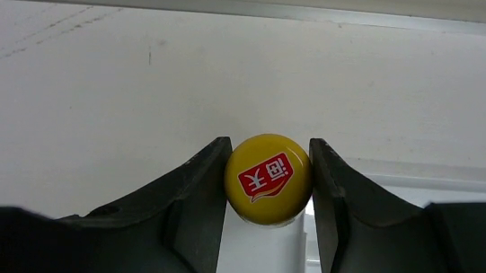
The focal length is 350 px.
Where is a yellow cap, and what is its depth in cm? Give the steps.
Pixel: (268, 171)
Edges: (268, 134), (268, 224)
Size in pixels = 224 - 134 = 90 px
Real size ~ 3.3 cm
Distance from the camera = focal length * real size / size in pixels = 350 * 3.3 / 90 = 12.8 cm
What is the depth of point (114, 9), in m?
0.422
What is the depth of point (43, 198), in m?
0.339
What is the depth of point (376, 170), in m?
0.370
